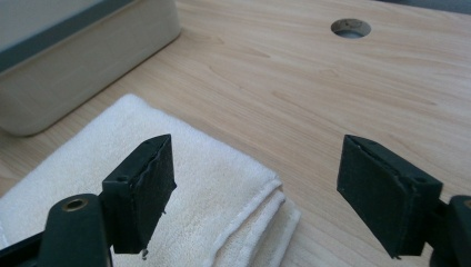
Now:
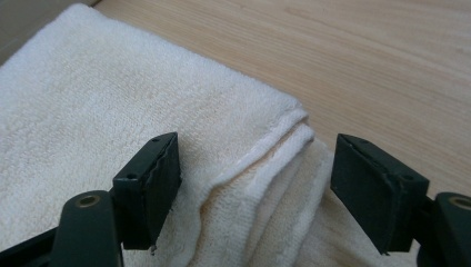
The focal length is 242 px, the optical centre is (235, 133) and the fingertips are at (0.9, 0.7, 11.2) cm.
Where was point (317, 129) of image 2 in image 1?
[291, 189]
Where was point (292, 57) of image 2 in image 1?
[276, 132]
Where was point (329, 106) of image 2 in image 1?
[300, 172]
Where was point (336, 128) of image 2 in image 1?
[304, 189]
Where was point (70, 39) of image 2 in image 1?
[127, 122]
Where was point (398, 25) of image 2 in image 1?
[351, 112]
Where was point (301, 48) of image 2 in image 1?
[283, 125]
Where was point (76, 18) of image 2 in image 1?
[130, 106]
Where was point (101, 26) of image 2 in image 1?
[148, 114]
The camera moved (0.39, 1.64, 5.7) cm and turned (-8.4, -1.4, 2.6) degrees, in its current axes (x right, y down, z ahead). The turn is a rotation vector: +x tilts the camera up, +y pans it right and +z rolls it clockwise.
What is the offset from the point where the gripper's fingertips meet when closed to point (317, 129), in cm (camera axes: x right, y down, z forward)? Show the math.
In image 1: (291, 189)
Lens distortion: small
With the camera's turn undone = (291, 189) rotated by (8.4, 1.4, -2.6) degrees = (298, 150)
Parallax in y = 150 - 129 = 21 px
Pixels from centre = 150 - 133 = 17 px
Depth = (focal length · move down - pixels from centre · move ahead) / parallax = (242 · 1.64 - 17 · 5.7) / 21 = (396.88 - 96.9) / 21 = 299.98 / 21 = 14.3 cm
Right of the camera = (x - centre x) · depth / focal length = (317 - 235) · 14.3 / 242 = 4.8 cm
Down from the camera = (y - centre y) · depth / focal length = (129 - 133) · 14.3 / 242 = -0.2 cm
From the fingertips = (right, down, depth) - fingertips = (4.8, -0.2, 14.3) - (0.9, 0.7, 11.2) = (3.9, -0.9, 3.1) cm
Between the fingers? no
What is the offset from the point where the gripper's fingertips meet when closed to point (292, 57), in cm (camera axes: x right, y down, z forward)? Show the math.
In image 1: (276, 132)
Lens distortion: small
With the camera's turn undone = (276, 132) rotated by (8.4, 1.4, -2.6) degrees = (282, 94)
Parallax in y = 94 - 57 = 37 px
Pixels from centre = 94 - 133 = -39 px
Depth = (focal length · move down - pixels from centre · move ahead) / parallax = (242 · 1.64 - (-39) · 5.7) / 37 = (396.88 - (-222.3)) / 37 = 619.18 / 37 = 16.7 cm
Right of the camera = (x - centre x) · depth / focal length = (292 - 235) · 16.7 / 242 = 3.9 cm
Down from the camera = (y - centre y) · depth / focal length = (57 - 133) · 16.7 / 242 = -5.2 cm
From the fingertips = (right, down, depth) - fingertips = (3.9, -5.2, 16.7) - (0.9, 0.7, 11.2) = (3.0, -5.9, 5.5) cm
Between the fingers? no
